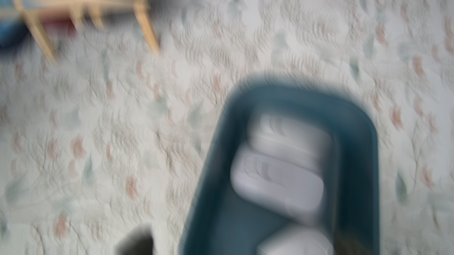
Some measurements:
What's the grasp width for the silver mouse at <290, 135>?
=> approx. 5.4cm
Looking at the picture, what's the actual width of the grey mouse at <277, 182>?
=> approx. 5.6cm
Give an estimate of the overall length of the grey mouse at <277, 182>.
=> approx. 10.9cm
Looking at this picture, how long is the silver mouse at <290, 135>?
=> approx. 10.9cm
